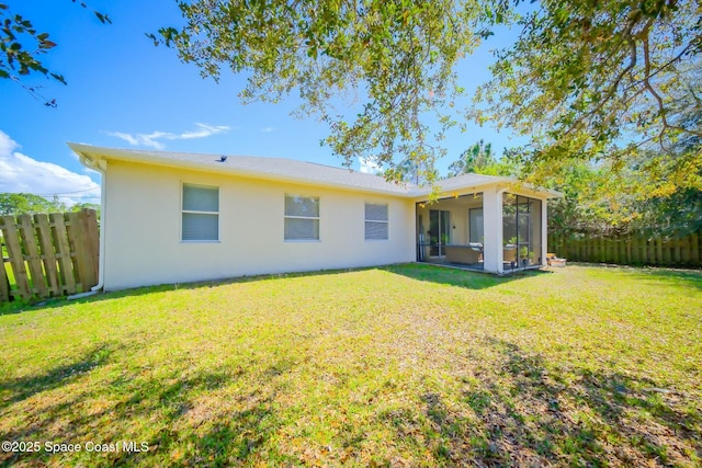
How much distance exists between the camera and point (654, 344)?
10.4 ft

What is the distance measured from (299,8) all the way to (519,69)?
3.44m

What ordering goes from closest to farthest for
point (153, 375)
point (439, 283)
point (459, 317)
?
1. point (153, 375)
2. point (459, 317)
3. point (439, 283)

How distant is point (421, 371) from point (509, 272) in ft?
24.3

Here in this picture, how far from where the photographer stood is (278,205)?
7961 mm

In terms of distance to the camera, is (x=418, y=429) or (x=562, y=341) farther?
(x=562, y=341)

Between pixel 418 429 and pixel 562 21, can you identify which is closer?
pixel 418 429

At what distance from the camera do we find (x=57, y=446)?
1.74m

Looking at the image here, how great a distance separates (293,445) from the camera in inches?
68.5

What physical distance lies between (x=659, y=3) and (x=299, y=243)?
780cm

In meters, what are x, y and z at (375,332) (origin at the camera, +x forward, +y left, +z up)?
(3.55, -0.34, -1.35)

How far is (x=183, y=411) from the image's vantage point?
6.76 feet

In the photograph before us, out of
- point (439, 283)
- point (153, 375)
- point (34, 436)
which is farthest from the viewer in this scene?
point (439, 283)

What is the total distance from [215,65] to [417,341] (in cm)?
479

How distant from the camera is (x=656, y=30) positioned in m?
3.73

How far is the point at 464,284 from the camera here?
656cm

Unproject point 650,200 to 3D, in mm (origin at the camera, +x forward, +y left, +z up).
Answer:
(9602, -11065, 1254)

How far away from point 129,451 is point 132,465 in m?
0.16

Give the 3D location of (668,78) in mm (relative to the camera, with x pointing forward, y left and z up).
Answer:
(4922, -6004, 2945)

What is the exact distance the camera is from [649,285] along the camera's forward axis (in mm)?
6434

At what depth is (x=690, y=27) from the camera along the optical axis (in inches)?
131

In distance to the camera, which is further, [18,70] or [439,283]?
[439,283]

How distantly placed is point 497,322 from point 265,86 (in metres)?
5.35
